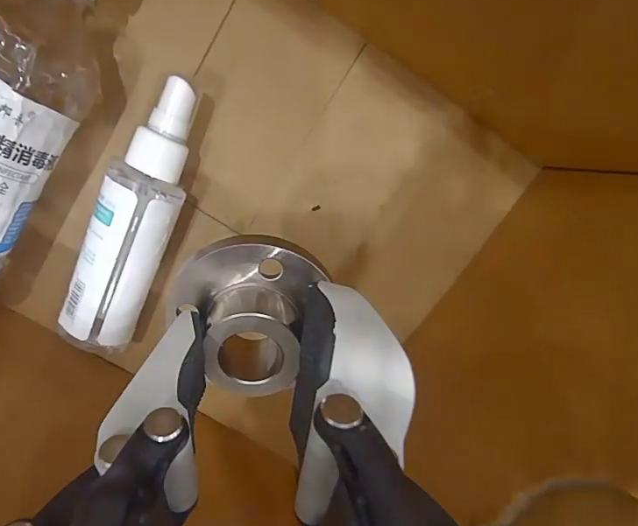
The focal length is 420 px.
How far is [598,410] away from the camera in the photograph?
131 millimetres

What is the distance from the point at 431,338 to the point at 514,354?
0.206ft

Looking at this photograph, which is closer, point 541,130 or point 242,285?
point 242,285

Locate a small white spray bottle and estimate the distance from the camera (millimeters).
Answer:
(132, 223), 190 millimeters

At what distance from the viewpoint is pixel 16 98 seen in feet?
0.49

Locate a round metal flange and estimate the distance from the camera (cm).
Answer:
(238, 273), 12.9 cm

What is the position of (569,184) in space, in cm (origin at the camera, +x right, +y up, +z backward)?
(11.4, 3.6, -21.4)

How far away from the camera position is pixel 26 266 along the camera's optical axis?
21.6cm

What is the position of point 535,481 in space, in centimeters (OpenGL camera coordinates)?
(6.8, -6.9, -13.2)

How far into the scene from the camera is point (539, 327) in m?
0.17

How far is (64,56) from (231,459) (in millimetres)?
213

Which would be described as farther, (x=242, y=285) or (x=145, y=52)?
(x=145, y=52)

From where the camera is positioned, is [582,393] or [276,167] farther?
[276,167]

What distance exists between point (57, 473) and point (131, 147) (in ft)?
0.48

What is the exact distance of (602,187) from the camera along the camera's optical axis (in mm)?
193

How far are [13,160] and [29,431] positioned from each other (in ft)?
0.38

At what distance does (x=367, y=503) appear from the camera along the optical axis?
6.9cm

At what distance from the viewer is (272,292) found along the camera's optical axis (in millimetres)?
129

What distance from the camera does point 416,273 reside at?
0.805 ft
